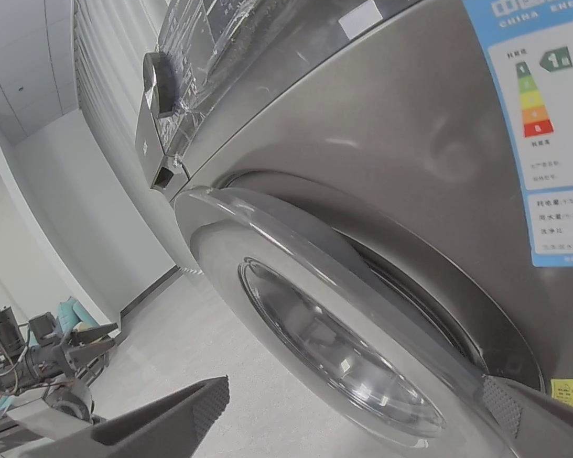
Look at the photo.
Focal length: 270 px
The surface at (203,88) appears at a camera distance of 17.6 cm.
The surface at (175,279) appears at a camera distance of 363.6 cm.
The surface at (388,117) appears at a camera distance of 10.2 cm.
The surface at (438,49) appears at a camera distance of 7.2 cm.
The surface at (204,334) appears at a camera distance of 170.4 cm.
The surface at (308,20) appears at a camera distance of 9.8 cm.
